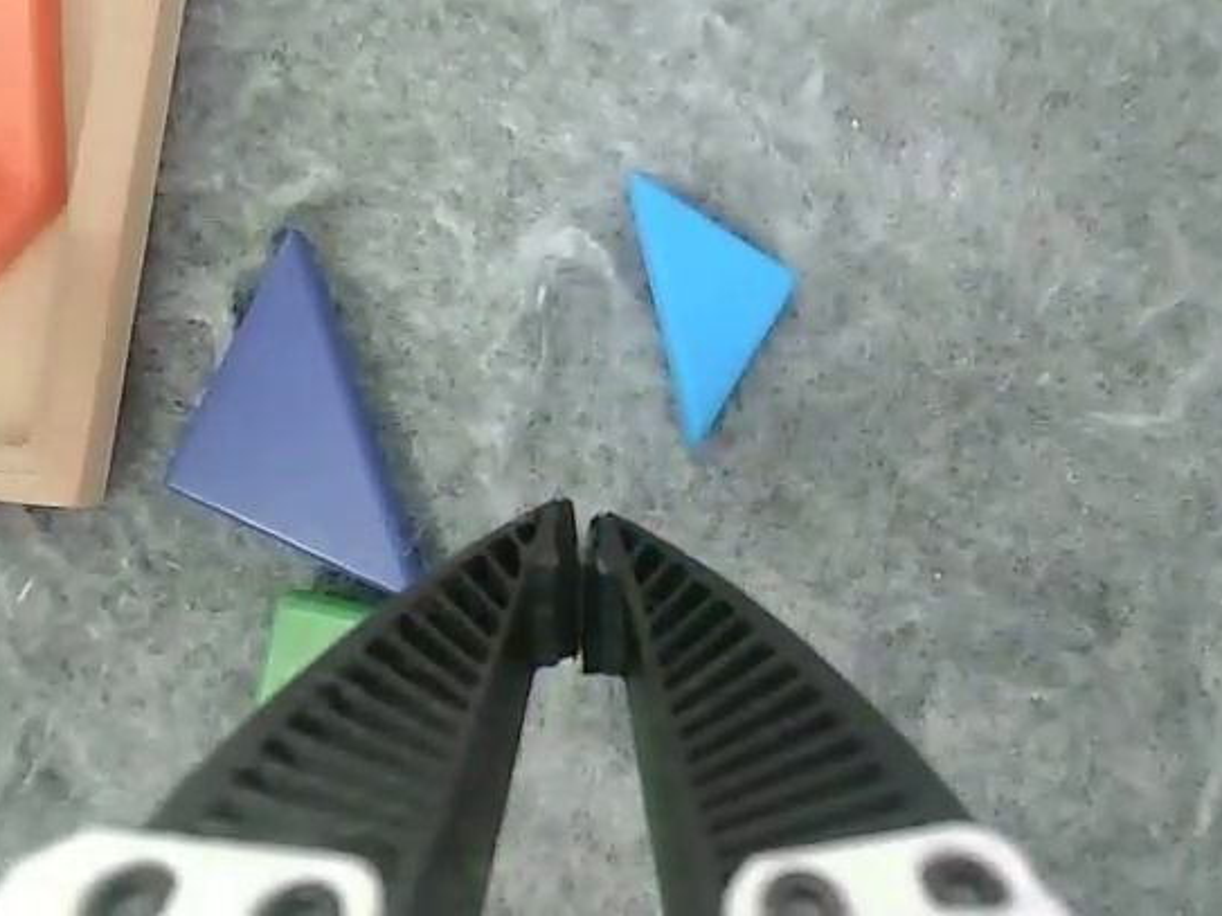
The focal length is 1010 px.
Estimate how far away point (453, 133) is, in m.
0.18
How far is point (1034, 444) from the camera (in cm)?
18.3
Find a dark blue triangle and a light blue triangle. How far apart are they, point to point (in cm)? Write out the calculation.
Dark blue triangle: pixel (300, 421), depth ≈ 17.0 cm
Light blue triangle: pixel (707, 298), depth ≈ 17.5 cm
Difference across the image ≈ 7.1 cm
Depth difference = 17.5 - 17.0 = 0.5 cm
Distance = √(difference across the image² + depth difference²) = √(7.1² + 0.5²) = 7.1 cm
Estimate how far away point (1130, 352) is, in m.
0.18
